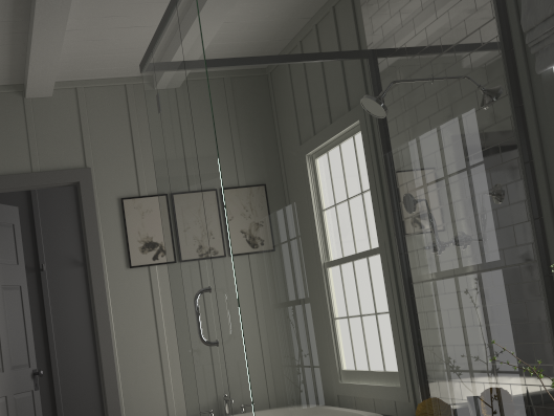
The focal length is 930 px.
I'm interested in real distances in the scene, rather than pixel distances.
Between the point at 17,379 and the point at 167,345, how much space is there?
107cm

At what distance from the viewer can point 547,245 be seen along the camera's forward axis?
3.50 m

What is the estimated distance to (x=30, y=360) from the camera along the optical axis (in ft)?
20.7

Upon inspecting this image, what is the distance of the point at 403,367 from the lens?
3301mm

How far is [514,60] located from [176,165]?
142cm

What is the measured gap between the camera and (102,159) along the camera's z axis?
19.7 ft

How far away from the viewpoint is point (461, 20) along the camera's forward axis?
3.59 meters

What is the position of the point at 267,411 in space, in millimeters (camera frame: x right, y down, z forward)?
(-33, 691, 3132)

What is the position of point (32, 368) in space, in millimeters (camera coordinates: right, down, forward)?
(-1697, 1113, 6335)

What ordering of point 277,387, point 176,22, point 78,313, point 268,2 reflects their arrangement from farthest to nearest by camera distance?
1. point 78,313
2. point 176,22
3. point 268,2
4. point 277,387

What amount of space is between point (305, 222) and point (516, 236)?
83 cm

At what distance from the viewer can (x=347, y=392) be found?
3.22 metres

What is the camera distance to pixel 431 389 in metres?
3.32

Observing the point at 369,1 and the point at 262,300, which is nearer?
the point at 262,300

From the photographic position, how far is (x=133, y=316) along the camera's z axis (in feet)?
19.4

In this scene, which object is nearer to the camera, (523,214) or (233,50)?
(233,50)

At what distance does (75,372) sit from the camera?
701 cm

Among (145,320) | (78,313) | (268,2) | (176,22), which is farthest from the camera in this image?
(78,313)

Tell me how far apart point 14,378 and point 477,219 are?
148 inches

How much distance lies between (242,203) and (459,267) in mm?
847

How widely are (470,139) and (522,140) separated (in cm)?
20

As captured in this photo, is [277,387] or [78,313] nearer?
[277,387]

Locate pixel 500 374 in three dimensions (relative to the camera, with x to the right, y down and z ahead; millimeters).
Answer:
(812, 608, 3405)
